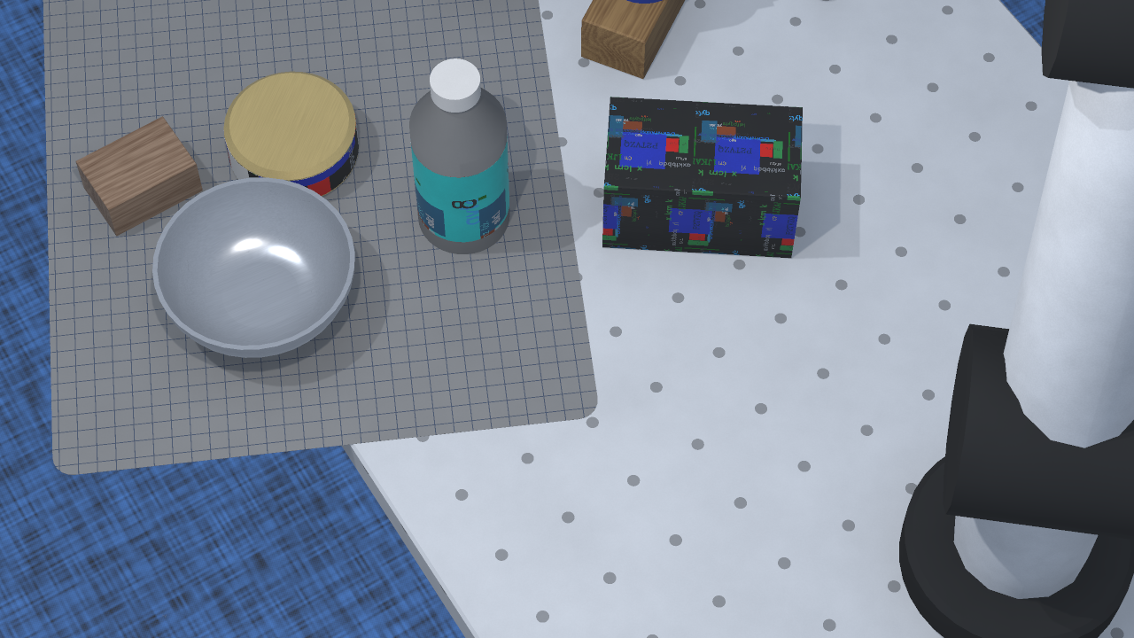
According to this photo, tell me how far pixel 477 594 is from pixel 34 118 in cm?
131.9

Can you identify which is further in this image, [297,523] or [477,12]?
[297,523]

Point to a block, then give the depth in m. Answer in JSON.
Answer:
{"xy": [139, 175], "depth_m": 1.535}

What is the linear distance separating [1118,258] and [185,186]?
651 mm

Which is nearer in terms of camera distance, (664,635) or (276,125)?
(664,635)

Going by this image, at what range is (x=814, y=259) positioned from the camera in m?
1.542

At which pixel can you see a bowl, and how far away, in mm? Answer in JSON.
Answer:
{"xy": [254, 267], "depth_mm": 1534}

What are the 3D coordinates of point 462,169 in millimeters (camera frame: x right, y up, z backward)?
(-63, 90, -1459)

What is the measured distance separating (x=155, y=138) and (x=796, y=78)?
1.392 feet

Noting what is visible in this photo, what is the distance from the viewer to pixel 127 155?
154.3 cm

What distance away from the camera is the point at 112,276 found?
1535 mm

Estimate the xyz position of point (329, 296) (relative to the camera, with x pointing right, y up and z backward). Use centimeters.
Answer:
(-14.9, 1.4, -151.3)

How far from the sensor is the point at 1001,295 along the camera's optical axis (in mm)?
1529

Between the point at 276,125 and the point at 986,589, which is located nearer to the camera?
the point at 986,589

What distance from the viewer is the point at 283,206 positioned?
1532mm

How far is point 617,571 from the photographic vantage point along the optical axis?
1433 mm

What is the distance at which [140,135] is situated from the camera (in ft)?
5.088

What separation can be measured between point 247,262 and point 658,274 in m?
0.262

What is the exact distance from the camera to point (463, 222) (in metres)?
1.510
